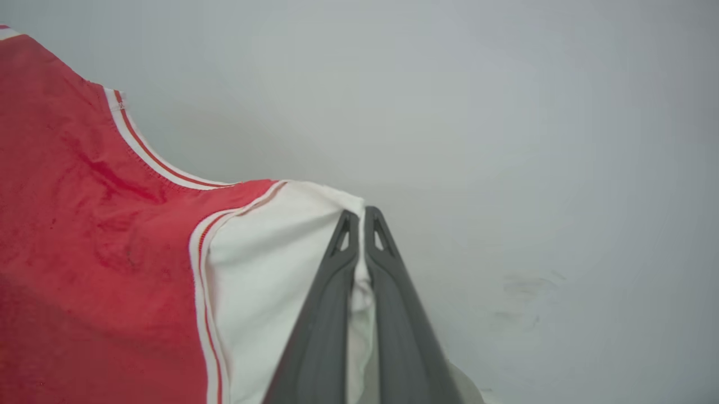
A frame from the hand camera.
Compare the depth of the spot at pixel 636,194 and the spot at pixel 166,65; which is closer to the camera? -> the spot at pixel 636,194
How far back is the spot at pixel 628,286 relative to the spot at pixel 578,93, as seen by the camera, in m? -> ~0.121 meters
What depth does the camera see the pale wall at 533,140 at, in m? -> ~0.396 meters
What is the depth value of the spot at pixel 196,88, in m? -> ~0.498 meters
